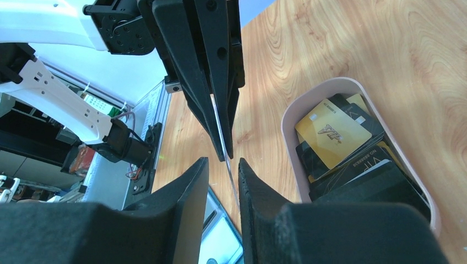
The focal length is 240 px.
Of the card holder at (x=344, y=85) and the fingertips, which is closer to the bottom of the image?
the fingertips
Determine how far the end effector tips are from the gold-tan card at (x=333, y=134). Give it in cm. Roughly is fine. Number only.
17
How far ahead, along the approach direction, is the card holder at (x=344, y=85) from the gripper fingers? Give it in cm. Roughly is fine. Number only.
14
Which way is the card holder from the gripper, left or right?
right
